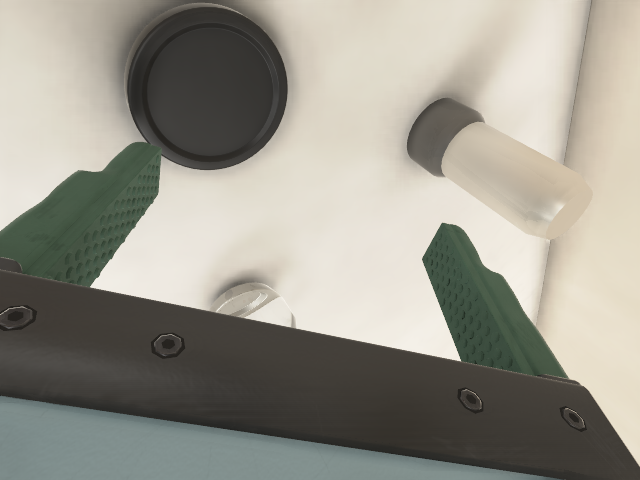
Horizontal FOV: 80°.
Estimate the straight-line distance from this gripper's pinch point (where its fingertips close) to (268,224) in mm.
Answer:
96

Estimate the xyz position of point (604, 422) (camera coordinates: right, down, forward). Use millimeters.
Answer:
(52, 34, 71)

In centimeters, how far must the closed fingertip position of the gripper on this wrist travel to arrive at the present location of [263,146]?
5.4

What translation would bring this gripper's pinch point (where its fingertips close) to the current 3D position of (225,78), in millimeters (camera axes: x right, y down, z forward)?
(-34, -55, 9)

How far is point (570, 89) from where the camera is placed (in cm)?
32.2

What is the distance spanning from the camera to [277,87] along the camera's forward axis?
0.174 metres

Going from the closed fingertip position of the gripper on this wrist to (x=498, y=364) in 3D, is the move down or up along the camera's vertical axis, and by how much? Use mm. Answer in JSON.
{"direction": "down", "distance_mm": 47}

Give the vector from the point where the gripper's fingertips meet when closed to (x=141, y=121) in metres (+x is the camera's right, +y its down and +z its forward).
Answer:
(-0.065, -0.035, 0.002)

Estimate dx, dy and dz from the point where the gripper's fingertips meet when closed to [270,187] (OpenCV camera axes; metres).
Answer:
(-0.023, -0.018, 0.075)

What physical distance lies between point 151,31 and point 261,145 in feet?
0.216

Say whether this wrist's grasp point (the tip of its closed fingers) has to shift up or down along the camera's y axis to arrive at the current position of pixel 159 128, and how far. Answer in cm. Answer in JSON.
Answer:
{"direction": "up", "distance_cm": 3.4}

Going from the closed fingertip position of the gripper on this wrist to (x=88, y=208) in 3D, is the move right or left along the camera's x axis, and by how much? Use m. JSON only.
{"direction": "left", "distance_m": 0.053}

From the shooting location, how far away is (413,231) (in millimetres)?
335

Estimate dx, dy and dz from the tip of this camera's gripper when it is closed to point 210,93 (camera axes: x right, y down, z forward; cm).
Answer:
(-4.0, -4.9, 1.0)

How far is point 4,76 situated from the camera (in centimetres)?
13.7

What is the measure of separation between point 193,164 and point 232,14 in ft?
0.211

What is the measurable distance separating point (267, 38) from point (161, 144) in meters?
0.063

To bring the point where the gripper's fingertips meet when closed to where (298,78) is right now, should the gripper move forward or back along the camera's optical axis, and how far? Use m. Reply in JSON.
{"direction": "forward", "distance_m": 0.041}

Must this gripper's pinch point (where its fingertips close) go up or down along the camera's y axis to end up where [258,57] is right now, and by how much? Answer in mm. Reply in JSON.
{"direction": "up", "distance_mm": 65}

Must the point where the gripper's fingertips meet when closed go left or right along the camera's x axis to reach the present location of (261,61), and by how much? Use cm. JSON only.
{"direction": "left", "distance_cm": 1.9}
